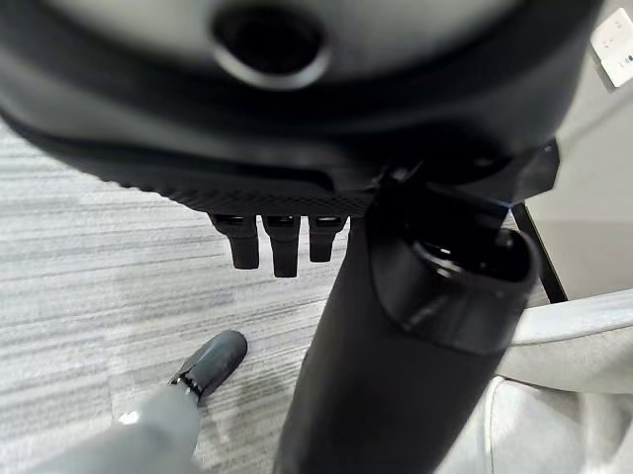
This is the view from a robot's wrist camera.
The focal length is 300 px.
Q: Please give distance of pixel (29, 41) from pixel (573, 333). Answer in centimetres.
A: 45.0
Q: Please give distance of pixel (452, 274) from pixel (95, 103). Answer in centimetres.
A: 7.7
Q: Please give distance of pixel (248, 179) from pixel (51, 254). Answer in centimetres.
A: 63.2
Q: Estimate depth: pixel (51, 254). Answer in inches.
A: 19.9
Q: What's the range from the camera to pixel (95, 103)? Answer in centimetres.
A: 5.2
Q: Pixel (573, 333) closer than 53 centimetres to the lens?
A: Yes
